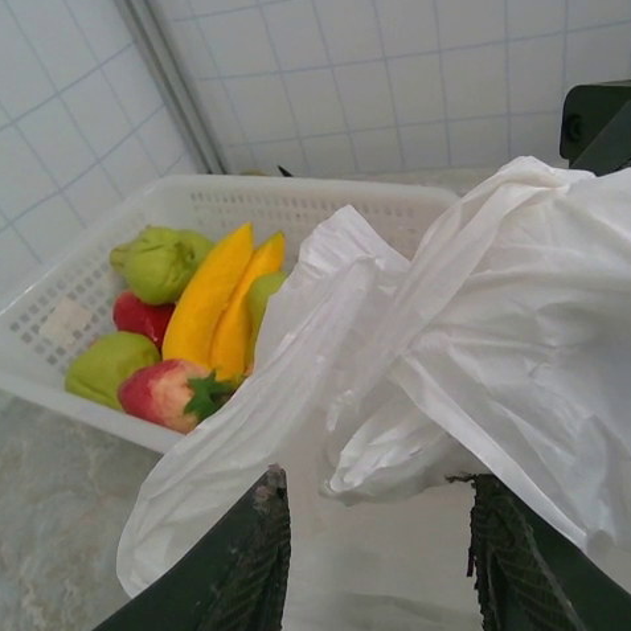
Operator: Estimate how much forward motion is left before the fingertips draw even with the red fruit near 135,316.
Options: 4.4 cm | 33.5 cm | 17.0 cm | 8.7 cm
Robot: 33.5 cm
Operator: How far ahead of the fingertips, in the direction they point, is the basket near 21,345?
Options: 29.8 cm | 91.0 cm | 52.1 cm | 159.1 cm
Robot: 29.8 cm
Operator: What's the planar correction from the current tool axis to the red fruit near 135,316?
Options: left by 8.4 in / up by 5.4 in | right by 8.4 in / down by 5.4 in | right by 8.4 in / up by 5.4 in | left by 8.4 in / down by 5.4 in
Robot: left by 8.4 in / down by 5.4 in
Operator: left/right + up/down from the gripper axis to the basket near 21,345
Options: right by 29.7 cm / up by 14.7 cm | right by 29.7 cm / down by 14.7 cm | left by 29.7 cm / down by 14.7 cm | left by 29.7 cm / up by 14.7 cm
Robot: left by 29.7 cm / down by 14.7 cm
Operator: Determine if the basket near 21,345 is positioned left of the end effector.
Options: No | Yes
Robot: Yes
